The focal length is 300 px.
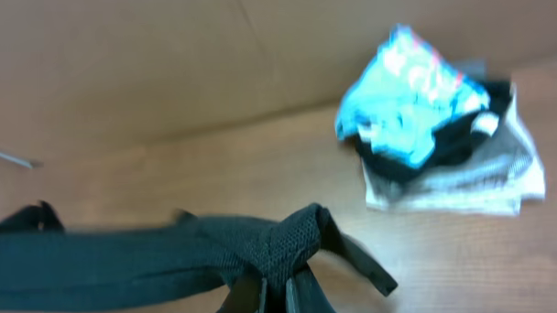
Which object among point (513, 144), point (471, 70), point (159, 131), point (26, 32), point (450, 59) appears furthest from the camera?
point (159, 131)

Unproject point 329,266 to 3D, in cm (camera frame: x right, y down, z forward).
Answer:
(9.4, 20.5, 55.2)

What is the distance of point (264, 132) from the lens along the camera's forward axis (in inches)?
29.49

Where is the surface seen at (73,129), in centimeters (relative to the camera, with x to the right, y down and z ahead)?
(-53.8, -7.1, 76.9)

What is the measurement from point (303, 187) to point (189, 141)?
359mm

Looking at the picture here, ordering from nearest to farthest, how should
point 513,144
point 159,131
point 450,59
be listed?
1. point 513,144
2. point 450,59
3. point 159,131

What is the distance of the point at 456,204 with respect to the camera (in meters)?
0.528

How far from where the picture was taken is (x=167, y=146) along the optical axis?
2.717ft

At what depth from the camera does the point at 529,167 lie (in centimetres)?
49.9

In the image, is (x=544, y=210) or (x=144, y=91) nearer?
(x=544, y=210)

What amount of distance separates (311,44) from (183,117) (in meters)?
0.367

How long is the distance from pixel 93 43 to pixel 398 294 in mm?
692

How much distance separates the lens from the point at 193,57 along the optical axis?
1.885 ft

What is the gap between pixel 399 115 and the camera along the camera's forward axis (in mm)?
482

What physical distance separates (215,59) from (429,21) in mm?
405

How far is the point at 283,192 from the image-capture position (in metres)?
0.653

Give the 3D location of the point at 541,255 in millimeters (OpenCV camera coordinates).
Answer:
(414, 156, 467)

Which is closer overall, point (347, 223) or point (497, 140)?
point (497, 140)

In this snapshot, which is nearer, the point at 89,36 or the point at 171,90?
the point at 89,36

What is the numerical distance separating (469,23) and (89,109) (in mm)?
828

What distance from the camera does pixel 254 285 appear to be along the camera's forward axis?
0.068 m

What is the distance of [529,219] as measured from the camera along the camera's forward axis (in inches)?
19.45

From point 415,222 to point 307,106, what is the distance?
35.9cm
